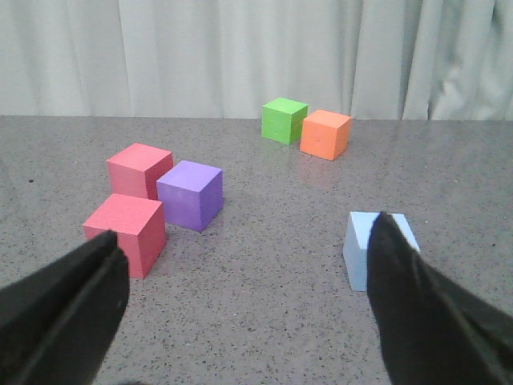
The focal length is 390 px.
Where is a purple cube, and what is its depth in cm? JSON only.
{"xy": [189, 190], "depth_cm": 45.9}
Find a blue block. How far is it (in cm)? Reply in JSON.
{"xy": [361, 220], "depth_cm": 41.9}
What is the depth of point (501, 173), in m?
0.631
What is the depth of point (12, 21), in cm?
69.6
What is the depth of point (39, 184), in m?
0.570
